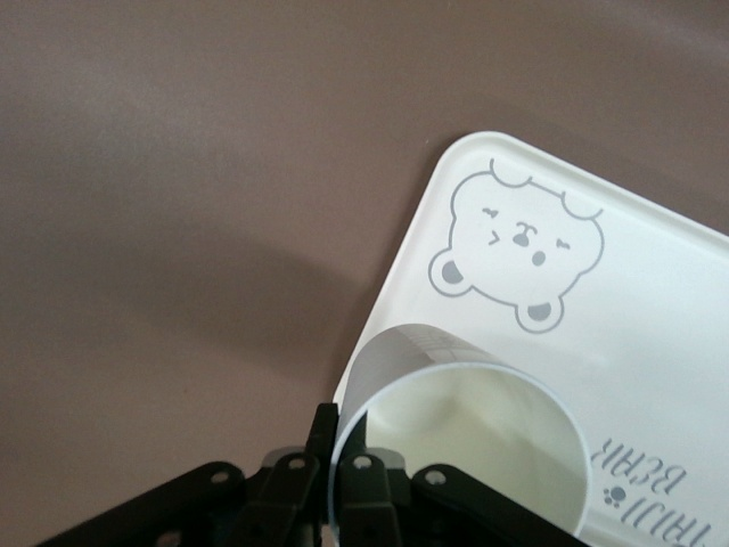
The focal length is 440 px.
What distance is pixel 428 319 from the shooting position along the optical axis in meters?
0.289

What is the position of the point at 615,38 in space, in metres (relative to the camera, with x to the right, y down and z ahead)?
(0.151, -0.147, 0.267)

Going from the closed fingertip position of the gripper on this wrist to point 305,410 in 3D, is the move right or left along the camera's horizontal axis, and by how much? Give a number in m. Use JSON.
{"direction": "left", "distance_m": 0.032}

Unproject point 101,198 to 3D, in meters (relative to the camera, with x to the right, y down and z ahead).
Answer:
(-0.173, -0.052, 0.284)

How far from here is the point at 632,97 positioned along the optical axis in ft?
0.891

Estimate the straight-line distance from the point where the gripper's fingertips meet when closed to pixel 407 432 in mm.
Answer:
50

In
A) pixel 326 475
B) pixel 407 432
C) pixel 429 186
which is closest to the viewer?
pixel 326 475

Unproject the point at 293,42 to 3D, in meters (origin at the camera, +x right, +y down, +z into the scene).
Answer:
(-0.046, -0.145, 0.270)

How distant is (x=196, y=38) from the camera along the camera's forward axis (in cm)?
27.1

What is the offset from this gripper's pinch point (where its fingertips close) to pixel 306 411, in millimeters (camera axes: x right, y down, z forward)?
(-31, 29, 136)

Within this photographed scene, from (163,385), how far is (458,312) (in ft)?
0.673

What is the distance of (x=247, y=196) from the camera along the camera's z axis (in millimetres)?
283

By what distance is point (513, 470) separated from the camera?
166mm

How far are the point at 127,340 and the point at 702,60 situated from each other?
407mm

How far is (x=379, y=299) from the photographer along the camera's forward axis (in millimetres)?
280

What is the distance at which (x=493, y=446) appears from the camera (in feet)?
0.595

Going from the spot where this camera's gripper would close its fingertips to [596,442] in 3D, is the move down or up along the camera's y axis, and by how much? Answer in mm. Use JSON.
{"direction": "down", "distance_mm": 50}

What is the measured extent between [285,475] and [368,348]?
0.339 ft

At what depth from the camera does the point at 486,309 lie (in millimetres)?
287

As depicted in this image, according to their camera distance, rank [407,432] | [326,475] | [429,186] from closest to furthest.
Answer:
1. [326,475]
2. [407,432]
3. [429,186]

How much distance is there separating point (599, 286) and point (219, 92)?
272 millimetres

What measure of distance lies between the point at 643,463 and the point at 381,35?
0.331 metres

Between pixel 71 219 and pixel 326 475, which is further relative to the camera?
pixel 71 219

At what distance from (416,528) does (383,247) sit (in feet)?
0.639

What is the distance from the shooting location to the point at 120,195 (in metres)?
0.284

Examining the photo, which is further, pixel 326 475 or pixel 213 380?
pixel 213 380

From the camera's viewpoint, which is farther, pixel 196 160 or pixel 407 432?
pixel 196 160
